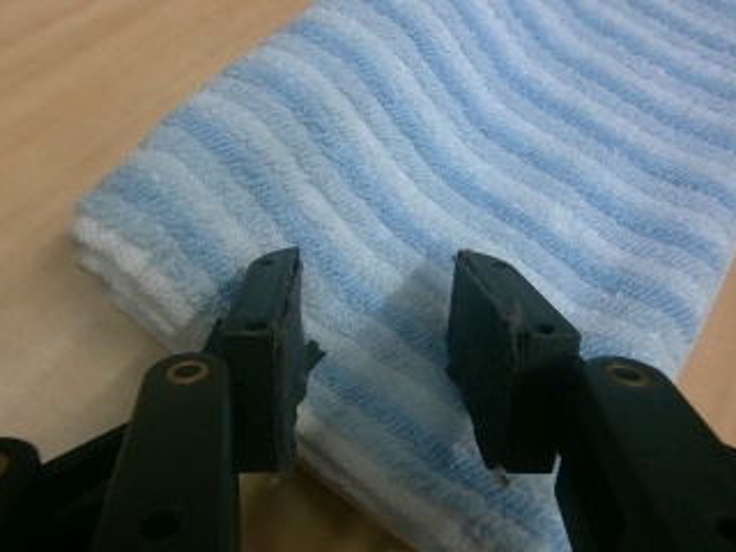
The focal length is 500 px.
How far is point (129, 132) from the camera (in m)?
0.13
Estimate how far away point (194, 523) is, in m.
0.05
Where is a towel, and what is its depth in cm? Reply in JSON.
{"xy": [553, 134], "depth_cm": 14.5}
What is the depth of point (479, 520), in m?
0.09
